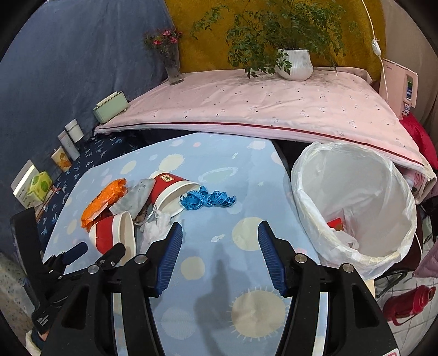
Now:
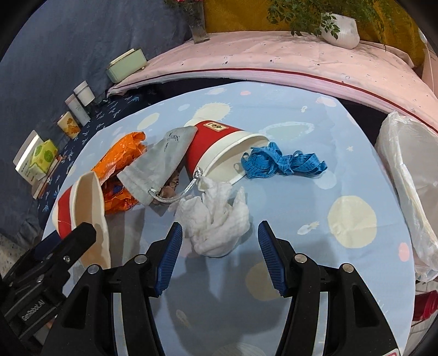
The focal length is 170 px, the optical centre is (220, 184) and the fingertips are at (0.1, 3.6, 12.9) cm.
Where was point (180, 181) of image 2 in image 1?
[148, 212]
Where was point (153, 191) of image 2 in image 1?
[131, 218]
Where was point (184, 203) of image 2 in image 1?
[146, 225]
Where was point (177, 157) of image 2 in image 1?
[144, 198]
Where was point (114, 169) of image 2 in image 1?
[107, 204]
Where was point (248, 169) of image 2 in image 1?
[184, 205]
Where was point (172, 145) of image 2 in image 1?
[141, 190]
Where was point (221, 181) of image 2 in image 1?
[167, 212]
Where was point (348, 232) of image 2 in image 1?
[245, 241]
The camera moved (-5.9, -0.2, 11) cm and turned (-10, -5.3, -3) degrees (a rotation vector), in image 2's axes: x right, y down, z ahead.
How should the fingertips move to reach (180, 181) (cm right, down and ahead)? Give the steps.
In image 1: (148, 212)
Lens distortion: too large to triangulate
Depth by eye ≈ 18.9 cm
Right of the camera = (x - centre x) × depth / focal length = (180 - 220) × 18.9 / 170 = -4.4 cm
Down from the camera = (y - centre y) × depth / focal length = (181 - 184) × 18.9 / 170 = -0.3 cm
From the fingertips = (right, down, depth) - fingertips = (-4.4, -0.3, 18.9) - (0.1, 3.6, 12.9) = (-4.5, -3.9, 6.0) cm
Between the fingers? no
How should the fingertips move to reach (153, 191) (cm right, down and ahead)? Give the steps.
In image 1: (131, 218)
Lens distortion: too large to triangulate
Depth by eye ≈ 14.6 cm
Right of the camera ≈ -6.1 cm
Down from the camera ≈ 0.7 cm
From the fingertips = (right, down, depth) - fingertips = (-6.1, 0.7, 14.6) - (0.1, 3.6, 12.9) = (-6.2, -2.9, 1.7) cm
Between the fingers? no
